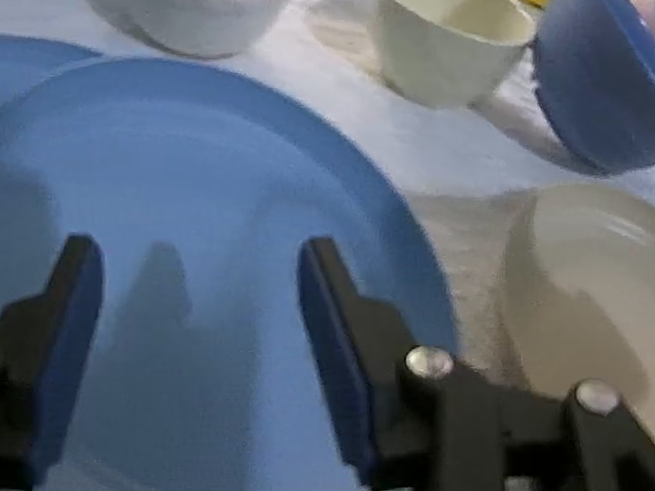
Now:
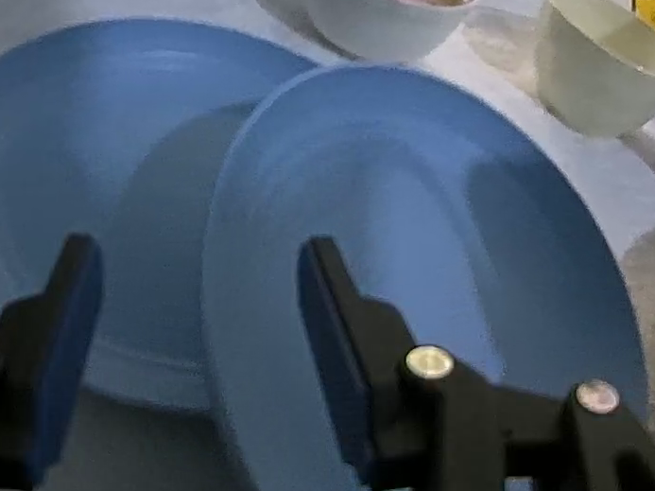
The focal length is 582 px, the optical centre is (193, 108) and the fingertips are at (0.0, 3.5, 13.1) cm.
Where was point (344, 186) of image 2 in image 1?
[117, 173]
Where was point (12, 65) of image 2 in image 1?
out of view
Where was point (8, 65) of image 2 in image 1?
out of view
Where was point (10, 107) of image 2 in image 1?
out of view
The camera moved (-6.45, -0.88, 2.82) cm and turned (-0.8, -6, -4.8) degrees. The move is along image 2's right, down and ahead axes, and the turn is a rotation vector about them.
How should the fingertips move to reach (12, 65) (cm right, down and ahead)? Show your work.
Match in image 1: out of view, so can't triangulate
Depth ~ 24.5 cm
Right of the camera ~ -7.9 cm
Down from the camera ~ -1.9 cm
Offset = (right, down, depth) - fingertips = (-7.9, -1.9, 24.5) - (0.0, 3.5, 13.1) = (-7.9, -5.4, 11.4) cm
Between the fingers? no
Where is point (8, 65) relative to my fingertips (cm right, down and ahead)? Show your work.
Match in image 1: out of view, so can't triangulate
Depth ~ 24.3 cm
Right of the camera ~ -8.0 cm
Down from the camera ~ -1.9 cm
Offset = (right, down, depth) - fingertips = (-8.0, -1.9, 24.3) - (0.0, 3.5, 13.1) = (-8.0, -5.4, 11.2) cm
Between the fingers? no
